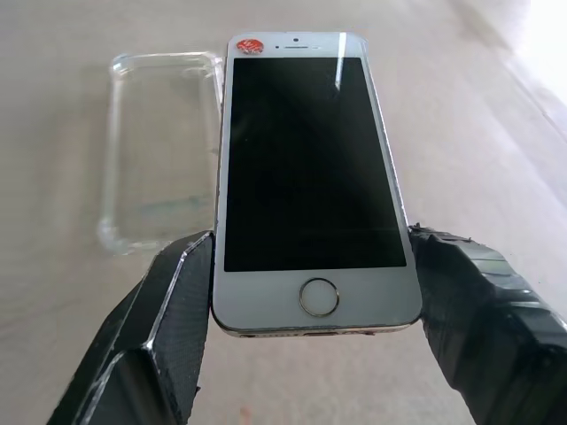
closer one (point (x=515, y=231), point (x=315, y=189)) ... point (x=315, y=189)
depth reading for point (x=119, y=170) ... 17.9 cm
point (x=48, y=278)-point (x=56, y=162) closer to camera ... point (x=48, y=278)
